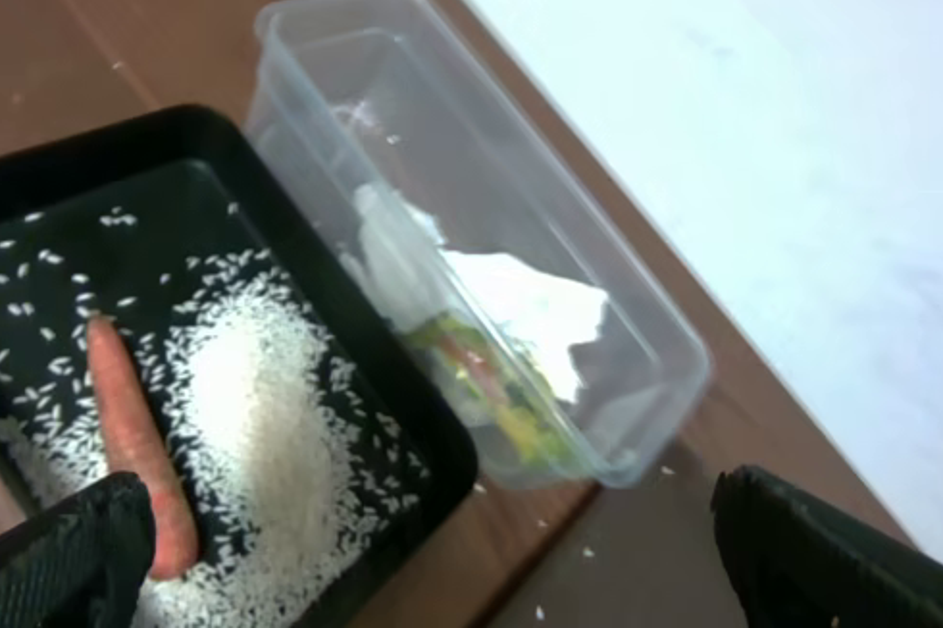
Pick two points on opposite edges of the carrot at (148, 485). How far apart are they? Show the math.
True span: about 12.5 cm
Opposite edges: (88, 324), (181, 573)
Span in pixels = sqrt((181 - 88)^2 + (573 - 324)^2) = 266 px
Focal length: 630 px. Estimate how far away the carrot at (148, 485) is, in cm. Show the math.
Distance from the camera = focal length * true span / span in pixels = 630 * 12.5 / 266 = 29.6 cm
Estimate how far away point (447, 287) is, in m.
0.32
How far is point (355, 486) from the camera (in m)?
0.34
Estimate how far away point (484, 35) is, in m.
0.60
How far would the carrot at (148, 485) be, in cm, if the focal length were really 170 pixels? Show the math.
Distance from the camera = focal length * true span / span in pixels = 170 * 12.5 / 266 = 8.0 cm
